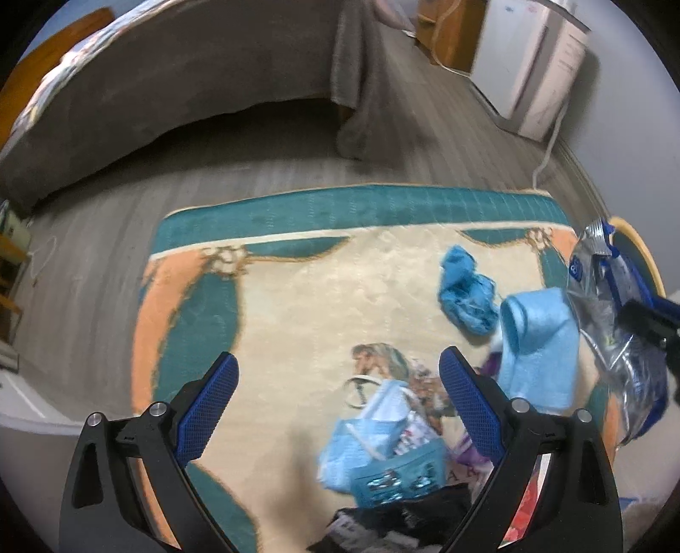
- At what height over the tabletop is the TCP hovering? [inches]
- Roughly 2.7 inches
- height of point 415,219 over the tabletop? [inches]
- Roughly 0.0 inches
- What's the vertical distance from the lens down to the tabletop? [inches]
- Roughly 8.0 inches
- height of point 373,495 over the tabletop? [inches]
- Roughly 1.5 inches
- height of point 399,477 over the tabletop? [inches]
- Roughly 1.5 inches
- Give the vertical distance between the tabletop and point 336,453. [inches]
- Roughly 1.4 inches
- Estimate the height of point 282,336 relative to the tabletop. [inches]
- Roughly 0.0 inches
